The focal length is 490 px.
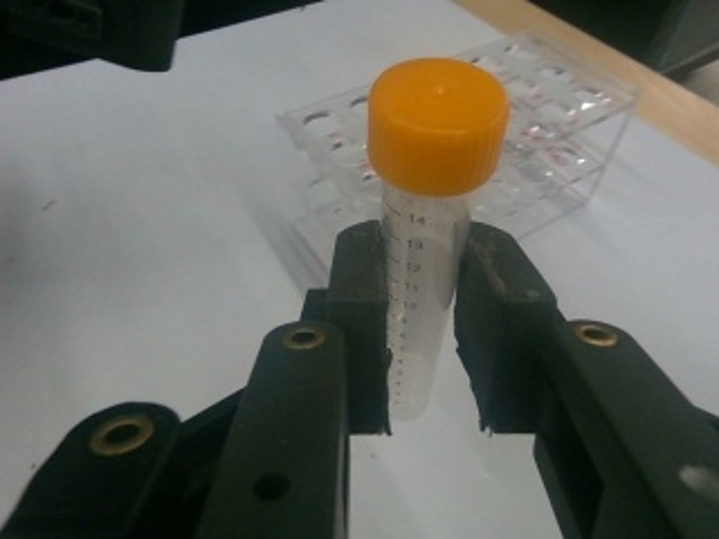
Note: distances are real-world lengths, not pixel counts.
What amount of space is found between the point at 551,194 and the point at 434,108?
24.4cm

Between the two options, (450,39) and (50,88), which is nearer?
(50,88)

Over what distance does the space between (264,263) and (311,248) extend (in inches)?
1.03

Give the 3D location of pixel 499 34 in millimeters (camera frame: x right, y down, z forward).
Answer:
(121, -201, 411)

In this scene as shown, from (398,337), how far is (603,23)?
5.069 feet

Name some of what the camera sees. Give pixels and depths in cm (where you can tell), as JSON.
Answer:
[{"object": "clear plastic rack", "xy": [556, 156]}, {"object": "orange cap", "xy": [437, 138], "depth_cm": 6.0}]

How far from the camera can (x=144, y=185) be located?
0.970ft

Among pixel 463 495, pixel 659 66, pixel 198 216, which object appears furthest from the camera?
pixel 659 66

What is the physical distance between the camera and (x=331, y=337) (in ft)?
0.243

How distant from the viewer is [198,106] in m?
0.345

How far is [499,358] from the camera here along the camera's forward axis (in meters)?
0.077

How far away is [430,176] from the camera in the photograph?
6.4cm

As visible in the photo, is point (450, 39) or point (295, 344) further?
point (450, 39)

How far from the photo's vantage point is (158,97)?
0.351 m

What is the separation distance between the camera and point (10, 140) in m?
0.320

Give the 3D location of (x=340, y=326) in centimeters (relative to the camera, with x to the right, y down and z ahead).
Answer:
(-0.3, 0.9, 7.7)

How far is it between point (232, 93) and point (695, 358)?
1.081ft

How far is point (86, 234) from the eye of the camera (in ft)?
0.892
